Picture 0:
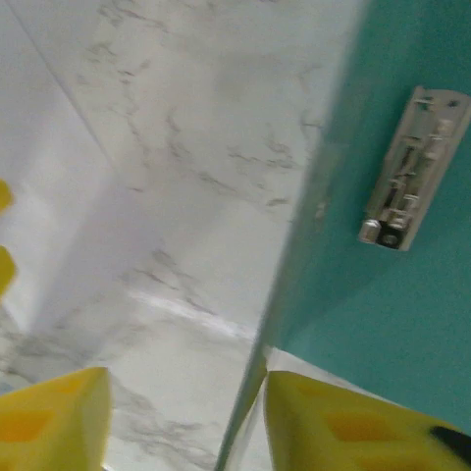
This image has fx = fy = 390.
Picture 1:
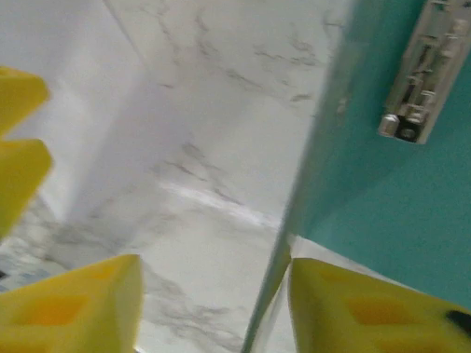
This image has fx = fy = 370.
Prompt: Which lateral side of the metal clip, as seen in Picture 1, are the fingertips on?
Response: left

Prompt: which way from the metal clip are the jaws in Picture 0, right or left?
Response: left

